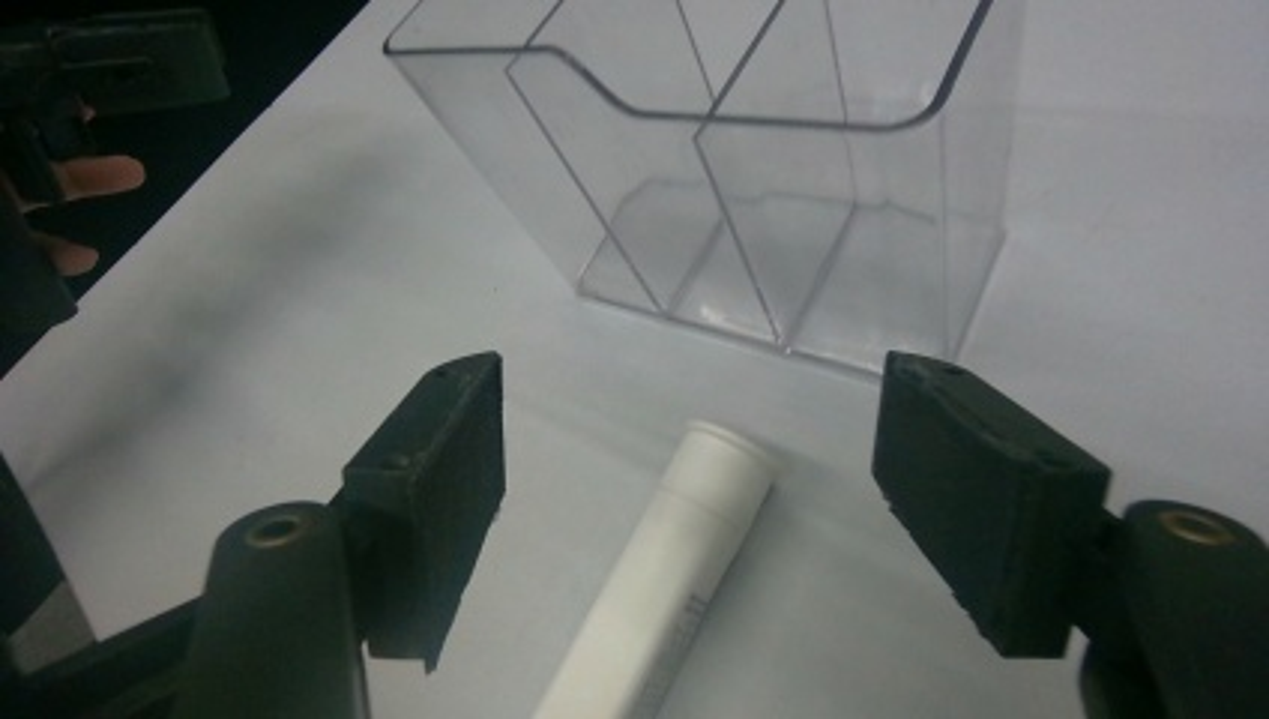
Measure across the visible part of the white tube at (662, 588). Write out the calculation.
Actual span ≈ 2.3 cm
Edges: (617, 564), (704, 611)
Apparent span = √((704 - 617)² + (611 - 564)²) = 99 px
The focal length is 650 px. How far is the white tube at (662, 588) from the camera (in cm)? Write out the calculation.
Depth = focal length × actual span / apparent span = 650 × 2.3 / 99 = 15.1 cm
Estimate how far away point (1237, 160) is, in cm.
16.2
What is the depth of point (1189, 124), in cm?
17.2
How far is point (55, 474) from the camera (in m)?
0.312
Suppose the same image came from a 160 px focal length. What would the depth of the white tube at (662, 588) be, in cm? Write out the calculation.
Depth = focal length × actual span / apparent span = 160 × 2.3 / 99 = 3.7 cm
